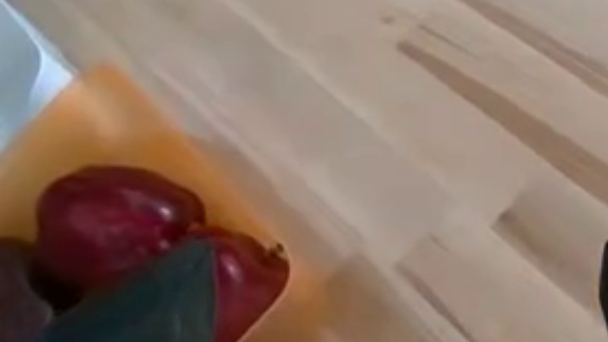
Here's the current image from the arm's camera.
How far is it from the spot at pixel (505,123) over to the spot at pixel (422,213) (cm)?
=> The spot at pixel (505,123) and the spot at pixel (422,213) sit about 6.3 cm from each other.
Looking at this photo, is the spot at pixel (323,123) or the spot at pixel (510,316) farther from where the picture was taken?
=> Comparing the spot at pixel (510,316) and the spot at pixel (323,123), the more distant object is the spot at pixel (323,123).
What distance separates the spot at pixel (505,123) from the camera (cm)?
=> The distance between the lens and the spot at pixel (505,123) is 35.7 cm.
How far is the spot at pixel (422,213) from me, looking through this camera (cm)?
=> The spot at pixel (422,213) sits 35.8 cm from the camera.
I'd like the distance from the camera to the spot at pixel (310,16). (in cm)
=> The image puts the spot at pixel (310,16) at a depth of 43.5 cm.
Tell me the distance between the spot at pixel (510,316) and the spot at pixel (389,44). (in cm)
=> Taking depth into account, the spot at pixel (510,316) and the spot at pixel (389,44) are 16.8 cm apart.
